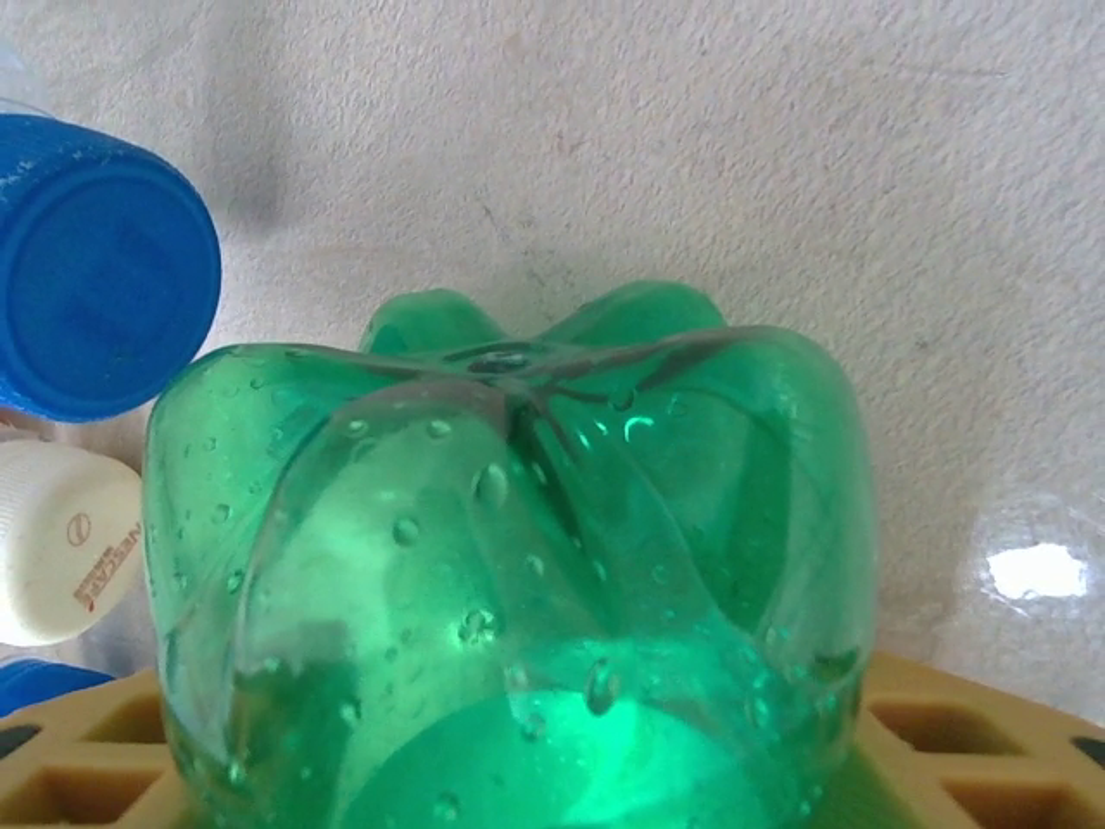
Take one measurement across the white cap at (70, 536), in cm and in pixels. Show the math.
Physical size ~ 3.2 cm
Endpoints: (70, 446), (70, 638)
Size in pixels = 638 - 446 = 192 px
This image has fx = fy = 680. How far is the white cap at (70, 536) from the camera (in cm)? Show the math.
Depth = focal length * physical size / size in pixels = 680 * 3.2 / 192 = 11.3 cm
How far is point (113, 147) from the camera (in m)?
0.07
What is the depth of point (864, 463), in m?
0.08
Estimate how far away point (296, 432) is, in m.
0.06
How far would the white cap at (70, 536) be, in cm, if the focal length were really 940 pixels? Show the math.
Depth = focal length * physical size / size in pixels = 940 * 3.2 / 192 = 15.7 cm
